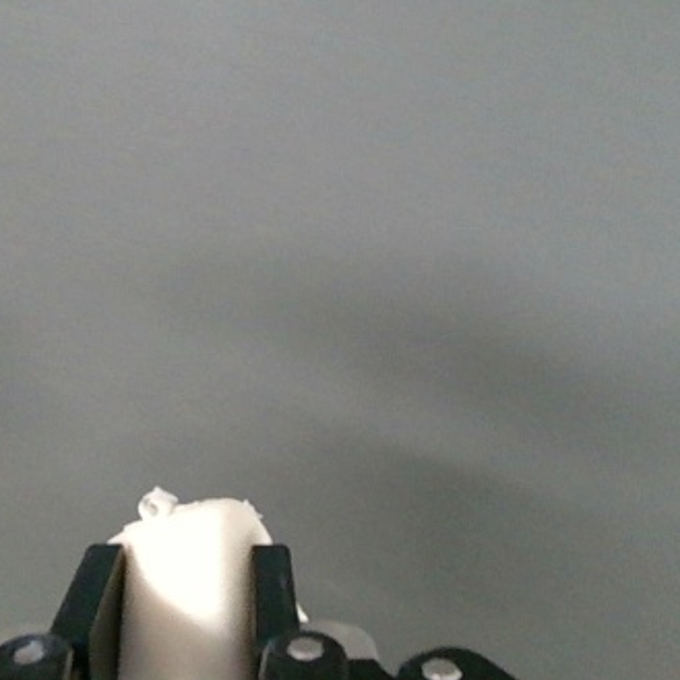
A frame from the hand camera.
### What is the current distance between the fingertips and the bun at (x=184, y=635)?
roughly 0.021 meters

